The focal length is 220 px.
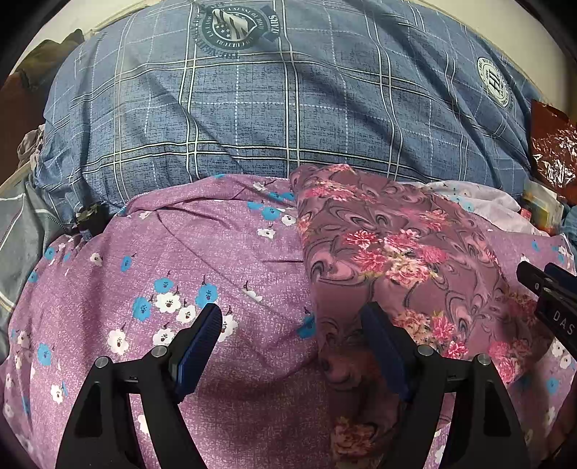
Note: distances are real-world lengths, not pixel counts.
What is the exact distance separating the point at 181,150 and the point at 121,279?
19.6 cm

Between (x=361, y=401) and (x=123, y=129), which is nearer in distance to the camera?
(x=361, y=401)

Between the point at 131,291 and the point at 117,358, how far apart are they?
0.067m

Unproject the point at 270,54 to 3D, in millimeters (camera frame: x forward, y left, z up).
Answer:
(251, 27, 263)

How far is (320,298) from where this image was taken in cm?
14.2

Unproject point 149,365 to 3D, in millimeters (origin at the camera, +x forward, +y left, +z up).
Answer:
(60, 51, -47)

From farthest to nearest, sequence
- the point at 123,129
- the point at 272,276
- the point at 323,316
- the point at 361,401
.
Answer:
the point at 123,129 → the point at 272,276 → the point at 323,316 → the point at 361,401

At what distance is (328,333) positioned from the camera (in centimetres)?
12.4

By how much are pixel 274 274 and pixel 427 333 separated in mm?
130

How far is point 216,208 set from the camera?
269 mm

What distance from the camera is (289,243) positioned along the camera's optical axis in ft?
0.749

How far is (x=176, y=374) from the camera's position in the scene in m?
0.061

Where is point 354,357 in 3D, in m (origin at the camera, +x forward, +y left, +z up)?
(0.107, -0.036, -0.067)

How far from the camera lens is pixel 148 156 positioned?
0.908 ft

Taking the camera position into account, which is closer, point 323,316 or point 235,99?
point 323,316

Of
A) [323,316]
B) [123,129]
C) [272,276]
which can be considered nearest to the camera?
[323,316]

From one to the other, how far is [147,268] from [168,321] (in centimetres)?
6.6

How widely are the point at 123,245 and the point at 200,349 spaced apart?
0.212 meters

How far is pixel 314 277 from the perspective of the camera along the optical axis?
0.512 feet

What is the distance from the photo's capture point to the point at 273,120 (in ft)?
0.946

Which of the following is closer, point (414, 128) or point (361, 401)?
point (361, 401)

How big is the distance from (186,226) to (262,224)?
0.089 metres

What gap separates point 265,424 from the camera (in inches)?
3.99
